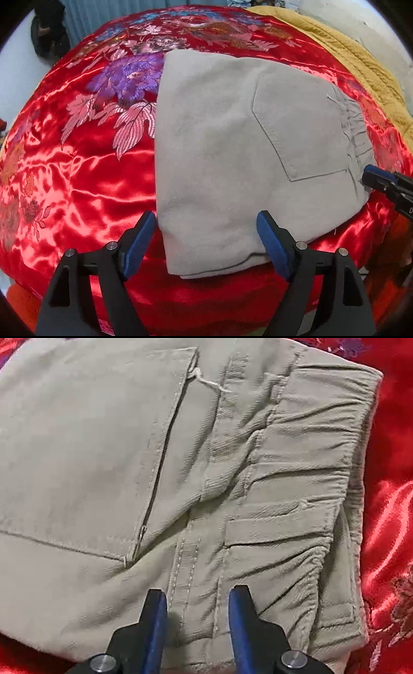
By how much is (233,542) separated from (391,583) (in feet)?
0.235

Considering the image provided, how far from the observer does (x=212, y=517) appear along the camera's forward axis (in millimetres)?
135

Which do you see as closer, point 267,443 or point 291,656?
point 291,656

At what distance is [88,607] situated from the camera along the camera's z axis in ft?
0.421

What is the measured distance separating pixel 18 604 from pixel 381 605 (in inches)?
6.50

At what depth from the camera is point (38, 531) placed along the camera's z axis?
15.5cm

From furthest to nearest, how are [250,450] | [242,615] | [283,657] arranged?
[250,450] > [242,615] > [283,657]

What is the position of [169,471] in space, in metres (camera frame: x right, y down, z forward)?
(-0.016, -0.015, 0.145)

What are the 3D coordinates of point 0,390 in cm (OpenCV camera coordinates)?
(-16.9, -9.7, 22.3)

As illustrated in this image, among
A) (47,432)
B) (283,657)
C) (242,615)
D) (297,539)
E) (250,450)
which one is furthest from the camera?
(47,432)

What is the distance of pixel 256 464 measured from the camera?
0.446 ft

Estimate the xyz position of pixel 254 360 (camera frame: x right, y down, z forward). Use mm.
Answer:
(24, -73, 154)

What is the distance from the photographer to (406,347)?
21.3cm

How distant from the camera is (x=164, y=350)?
0.175 metres

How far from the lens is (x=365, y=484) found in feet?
0.495

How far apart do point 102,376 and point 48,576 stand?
11.9cm

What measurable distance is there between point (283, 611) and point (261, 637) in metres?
0.026

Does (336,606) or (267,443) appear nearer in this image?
(336,606)

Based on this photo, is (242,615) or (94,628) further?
(94,628)

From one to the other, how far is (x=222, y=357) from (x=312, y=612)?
0.421 feet

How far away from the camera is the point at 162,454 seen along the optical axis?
149mm

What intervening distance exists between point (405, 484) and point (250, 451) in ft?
0.271

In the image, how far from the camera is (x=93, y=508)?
0.493 feet
